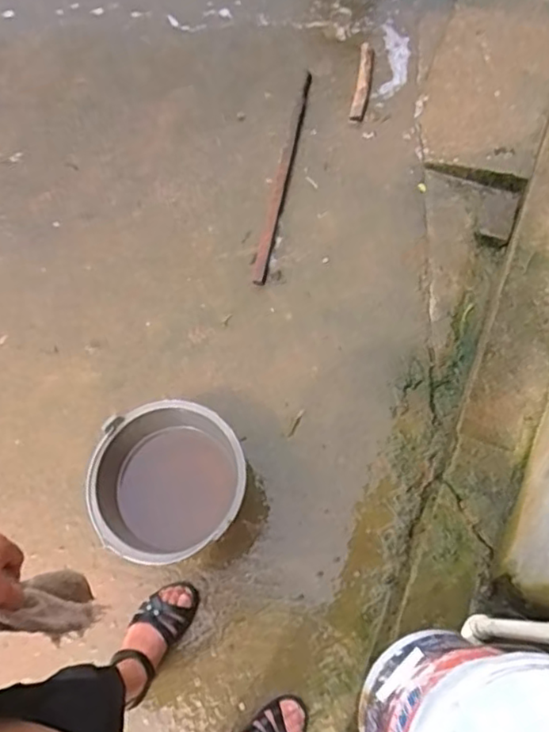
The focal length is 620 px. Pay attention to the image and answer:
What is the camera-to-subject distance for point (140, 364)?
1415mm

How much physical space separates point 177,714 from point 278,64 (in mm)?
1547

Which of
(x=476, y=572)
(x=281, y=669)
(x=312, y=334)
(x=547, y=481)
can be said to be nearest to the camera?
(x=547, y=481)

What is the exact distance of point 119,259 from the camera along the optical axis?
5.014 ft

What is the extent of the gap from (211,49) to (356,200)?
25.36 inches

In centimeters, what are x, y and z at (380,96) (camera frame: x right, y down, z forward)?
(27.2, -69.2, 157.4)

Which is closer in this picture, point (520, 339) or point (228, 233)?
point (520, 339)

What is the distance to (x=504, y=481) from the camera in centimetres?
108.4

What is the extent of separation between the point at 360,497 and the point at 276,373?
32.4 cm

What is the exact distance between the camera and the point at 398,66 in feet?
5.23

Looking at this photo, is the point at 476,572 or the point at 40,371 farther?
the point at 40,371

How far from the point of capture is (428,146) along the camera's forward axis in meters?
1.50

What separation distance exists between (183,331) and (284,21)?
3.152ft

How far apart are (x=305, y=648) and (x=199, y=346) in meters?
0.67

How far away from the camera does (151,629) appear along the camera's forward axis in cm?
114.8

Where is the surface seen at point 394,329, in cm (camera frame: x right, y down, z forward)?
(26.6, -8.0, 136.1)

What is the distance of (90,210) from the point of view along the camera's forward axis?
1580 mm

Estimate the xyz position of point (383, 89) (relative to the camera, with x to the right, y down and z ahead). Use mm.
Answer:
(280, -713, 1580)

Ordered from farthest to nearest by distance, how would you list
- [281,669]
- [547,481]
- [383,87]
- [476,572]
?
[383,87] → [281,669] → [476,572] → [547,481]

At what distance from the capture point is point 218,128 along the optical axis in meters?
1.60

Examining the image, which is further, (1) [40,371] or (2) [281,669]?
(1) [40,371]

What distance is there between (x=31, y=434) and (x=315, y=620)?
72.7 cm

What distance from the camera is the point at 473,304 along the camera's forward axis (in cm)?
135.7
